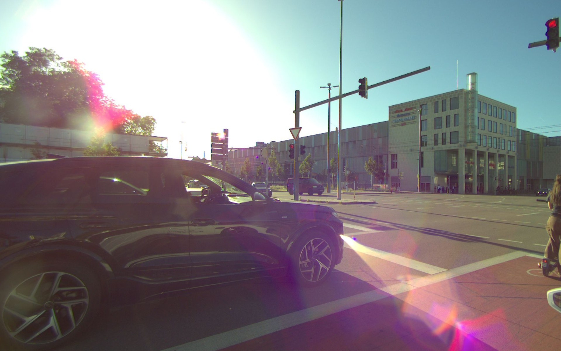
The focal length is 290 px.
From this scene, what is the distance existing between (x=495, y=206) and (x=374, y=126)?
209 feet

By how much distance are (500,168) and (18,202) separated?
88.8 m

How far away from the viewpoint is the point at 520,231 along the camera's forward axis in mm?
8257

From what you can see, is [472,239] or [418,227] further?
[418,227]

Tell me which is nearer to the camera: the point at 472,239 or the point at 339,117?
the point at 472,239

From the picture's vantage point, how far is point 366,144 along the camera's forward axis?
79648 mm

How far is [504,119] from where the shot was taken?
71.3 m

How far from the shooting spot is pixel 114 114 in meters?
53.1

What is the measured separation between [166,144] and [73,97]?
20.4 metres

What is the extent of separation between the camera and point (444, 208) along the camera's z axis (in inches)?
576

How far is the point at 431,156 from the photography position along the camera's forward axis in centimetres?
6478

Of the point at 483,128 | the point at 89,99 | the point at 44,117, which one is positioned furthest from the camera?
the point at 483,128

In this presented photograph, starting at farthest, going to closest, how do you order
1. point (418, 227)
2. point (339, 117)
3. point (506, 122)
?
point (506, 122)
point (339, 117)
point (418, 227)

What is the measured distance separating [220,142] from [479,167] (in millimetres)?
67494

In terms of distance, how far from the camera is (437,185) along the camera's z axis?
59.7 meters

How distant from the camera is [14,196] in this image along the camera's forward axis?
245 cm

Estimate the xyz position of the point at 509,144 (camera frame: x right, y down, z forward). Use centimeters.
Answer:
(5723, -805, 7263)

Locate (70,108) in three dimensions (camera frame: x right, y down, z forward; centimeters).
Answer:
(-3881, -1211, 5264)

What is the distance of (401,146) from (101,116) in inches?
2513

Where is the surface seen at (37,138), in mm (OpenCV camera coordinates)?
(-32875, -5038, 38608)

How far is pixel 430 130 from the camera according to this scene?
214ft

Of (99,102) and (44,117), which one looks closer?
(44,117)

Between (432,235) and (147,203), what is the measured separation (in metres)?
7.16
